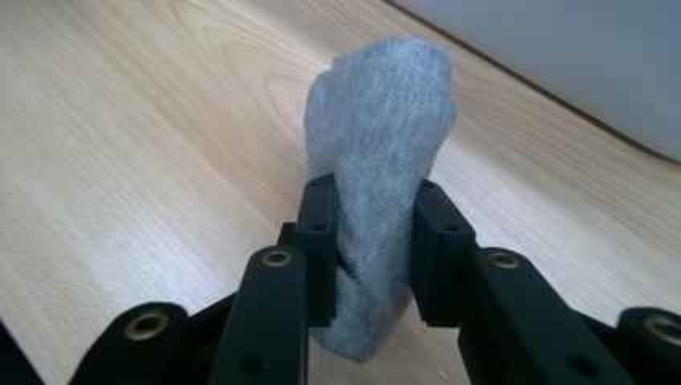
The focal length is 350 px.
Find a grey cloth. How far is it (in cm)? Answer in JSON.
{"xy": [381, 106], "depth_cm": 8.5}
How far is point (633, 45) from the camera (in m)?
0.112
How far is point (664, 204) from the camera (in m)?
0.136
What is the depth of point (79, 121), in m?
0.155
